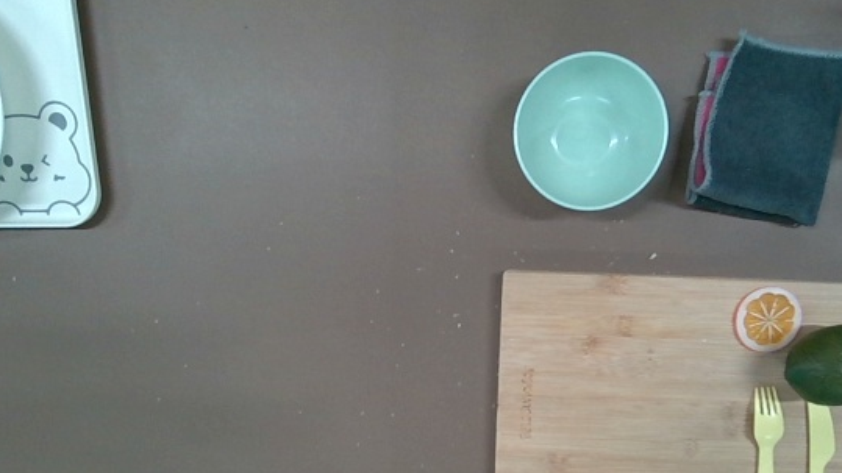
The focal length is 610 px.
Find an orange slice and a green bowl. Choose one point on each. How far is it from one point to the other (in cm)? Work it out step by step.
Orange slice: at (770, 314), depth ≈ 52.2 cm
Green bowl: at (589, 135), depth ≈ 50.8 cm
Gap across the image ≈ 22.0 cm
Depth gap = 52.2 - 50.8 = 1.4 cm
Distance = √(gap across the image² + depth gap²) = √(22.0² + 1.4²) = 22.0 cm
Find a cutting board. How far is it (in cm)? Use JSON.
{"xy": [628, 376], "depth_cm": 54.4}
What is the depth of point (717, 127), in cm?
49.3
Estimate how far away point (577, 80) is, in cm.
48.3
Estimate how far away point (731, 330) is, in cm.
53.0
